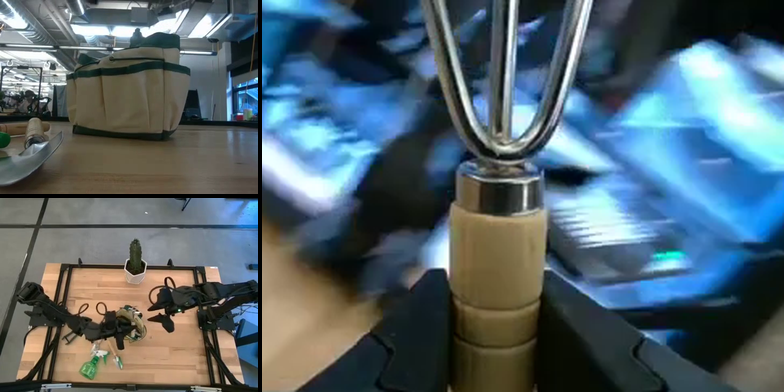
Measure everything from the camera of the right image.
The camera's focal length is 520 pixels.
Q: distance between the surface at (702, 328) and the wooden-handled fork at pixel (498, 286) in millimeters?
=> approx. 506 mm
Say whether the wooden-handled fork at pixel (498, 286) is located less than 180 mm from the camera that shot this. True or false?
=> true
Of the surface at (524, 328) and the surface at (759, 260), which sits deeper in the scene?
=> the surface at (759, 260)
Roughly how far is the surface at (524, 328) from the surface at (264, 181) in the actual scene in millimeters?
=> approx. 648 mm
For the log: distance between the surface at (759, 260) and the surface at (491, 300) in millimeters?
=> approx. 503 mm
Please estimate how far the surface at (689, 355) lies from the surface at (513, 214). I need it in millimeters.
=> approx. 516 mm
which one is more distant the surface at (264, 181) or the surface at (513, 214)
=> the surface at (264, 181)
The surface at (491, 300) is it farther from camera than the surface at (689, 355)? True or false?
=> false
